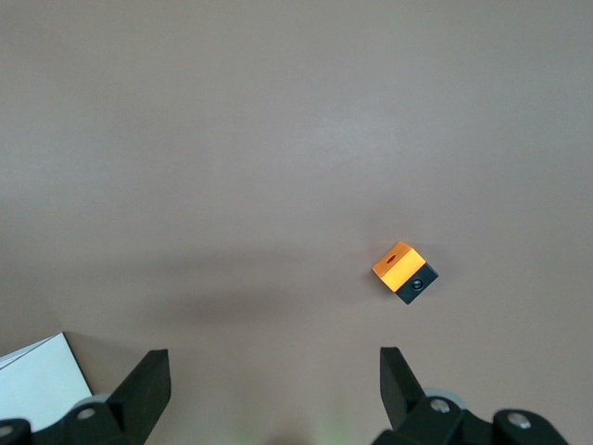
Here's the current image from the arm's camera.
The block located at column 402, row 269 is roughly 84mm across.
